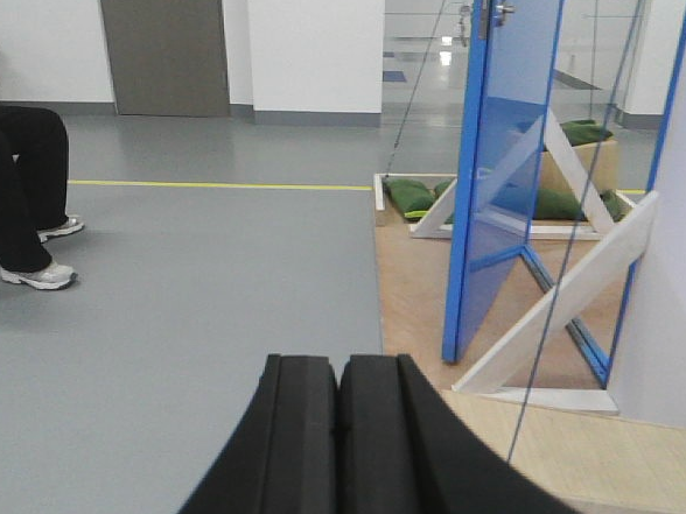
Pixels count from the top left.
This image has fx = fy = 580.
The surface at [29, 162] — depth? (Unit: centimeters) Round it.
It's about 234 cm away.

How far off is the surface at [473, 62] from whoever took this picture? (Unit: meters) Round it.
Roughly 1.21 m from the viewpoint.

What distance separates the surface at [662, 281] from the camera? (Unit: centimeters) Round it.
122 cm.

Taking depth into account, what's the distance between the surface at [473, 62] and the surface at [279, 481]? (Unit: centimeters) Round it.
They're about 124 cm apart.

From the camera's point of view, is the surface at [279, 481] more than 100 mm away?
no

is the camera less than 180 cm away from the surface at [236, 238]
no

